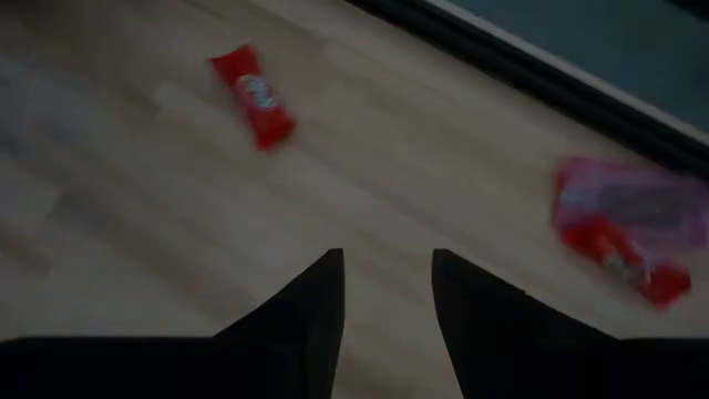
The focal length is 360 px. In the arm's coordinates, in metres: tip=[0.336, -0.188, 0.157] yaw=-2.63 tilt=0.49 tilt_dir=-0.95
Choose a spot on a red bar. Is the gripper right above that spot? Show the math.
Red bar: at (663, 284)
Going straight down, the gripper lands at: (383, 253)
Gap right in the image ≈ 0.198 m
Gap up in the image ≈ -0.021 m
Image right, in the arm's axes = (cos(yaw), sin(yaw)) = (cos(-2.63), sin(-2.63)) = (-0.872, -0.490)
Image up, in the arm's axes = (-sin(yaw), cos(yaw)) = (0.490, -0.872)
Move = gap right × image right + gap up × image up = 0.198 × (-0.872, -0.490) + (-0.021) × (0.490, -0.872) = (-0.183, -0.079) m
Target = tip + move = (0.336, -0.188) + (-0.183, -0.079) = (0.153, -0.267) m
Length of the move = √((-0.183)² + (-0.079)²) = 0.199 m
Lined up (within 0.02 m)? 0.199 ≥ 0.02, so no
